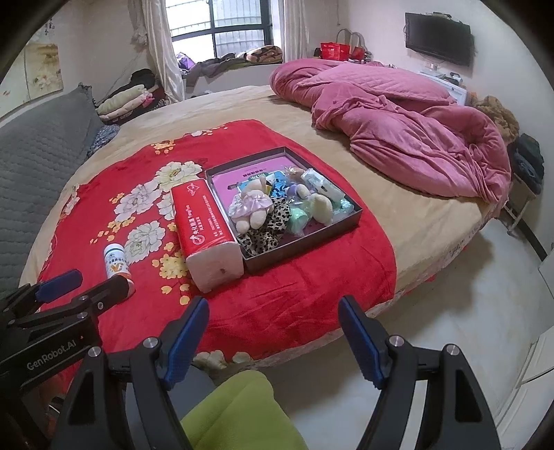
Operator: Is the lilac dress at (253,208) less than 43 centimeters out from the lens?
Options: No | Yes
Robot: Yes
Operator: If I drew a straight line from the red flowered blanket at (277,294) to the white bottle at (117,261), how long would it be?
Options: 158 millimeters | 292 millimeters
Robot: 292 millimeters
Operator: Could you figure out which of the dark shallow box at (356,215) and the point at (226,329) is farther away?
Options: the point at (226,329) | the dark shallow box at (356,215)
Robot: the dark shallow box at (356,215)
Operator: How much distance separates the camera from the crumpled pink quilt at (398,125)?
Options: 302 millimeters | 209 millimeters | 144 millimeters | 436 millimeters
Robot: 436 millimeters
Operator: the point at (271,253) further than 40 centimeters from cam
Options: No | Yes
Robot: No
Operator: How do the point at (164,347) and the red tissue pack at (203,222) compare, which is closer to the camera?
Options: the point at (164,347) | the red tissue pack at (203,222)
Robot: the point at (164,347)
